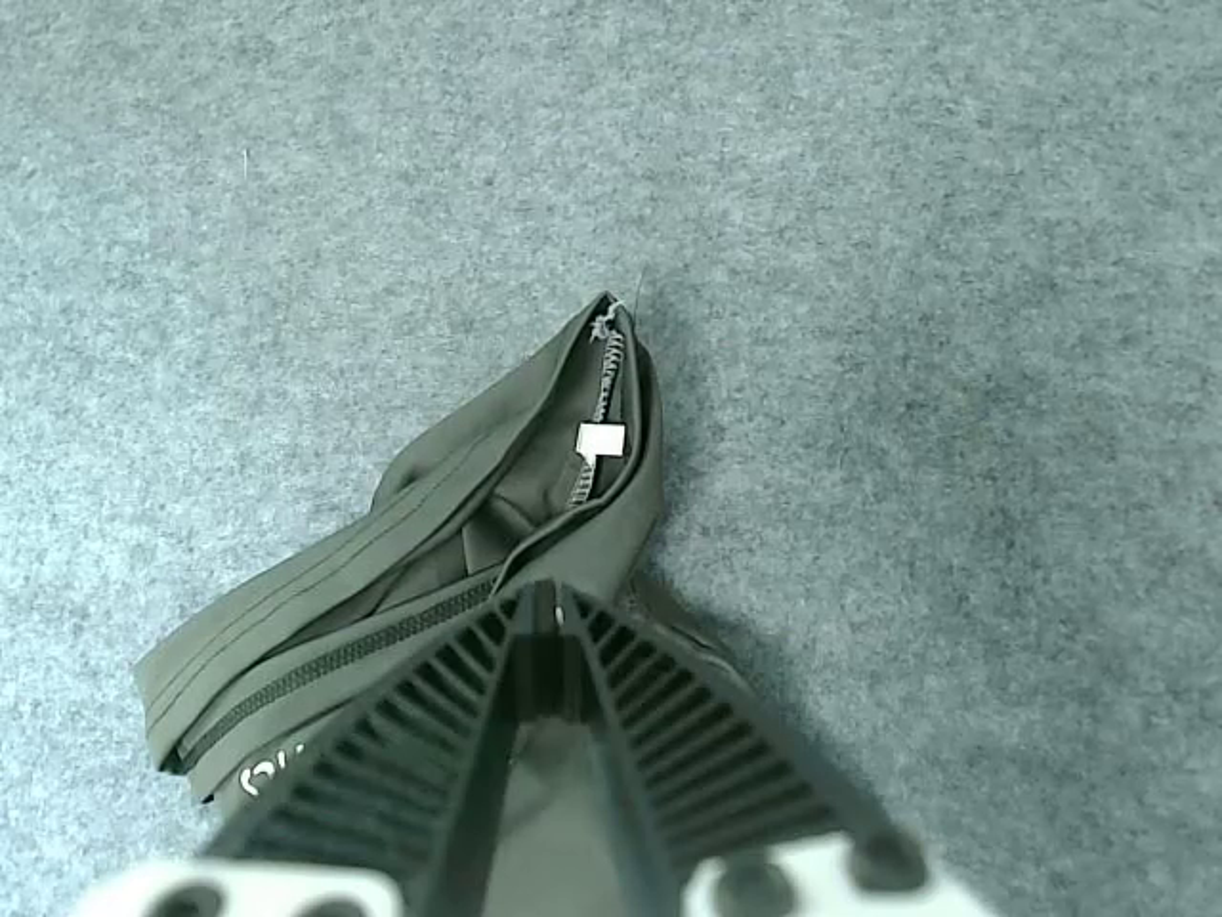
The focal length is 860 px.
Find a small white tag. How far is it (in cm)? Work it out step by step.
Position in the image: (596, 438)
Opposite edges: (578, 443), (623, 446)
Size in pixels = √((623 − 578)² + (446 − 443)²) = 45 px
Physical size ≈ 1.6 cm
Depth = focal length × physical size / size in pixels = 860 × 1.6 / 45 = 30.6 cm
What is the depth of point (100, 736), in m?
0.340
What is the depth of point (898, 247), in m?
0.335
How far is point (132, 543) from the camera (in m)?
0.355
